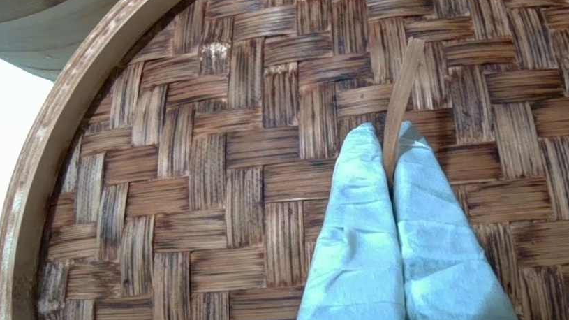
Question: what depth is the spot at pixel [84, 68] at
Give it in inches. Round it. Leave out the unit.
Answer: 7

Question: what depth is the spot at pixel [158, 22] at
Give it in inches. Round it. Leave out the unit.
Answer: 8

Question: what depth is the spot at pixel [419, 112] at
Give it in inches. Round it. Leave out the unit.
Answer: 6

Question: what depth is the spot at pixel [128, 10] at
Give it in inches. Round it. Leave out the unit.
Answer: 7

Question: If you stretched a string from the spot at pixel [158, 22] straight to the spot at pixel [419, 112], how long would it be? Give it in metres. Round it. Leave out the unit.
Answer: 0.11

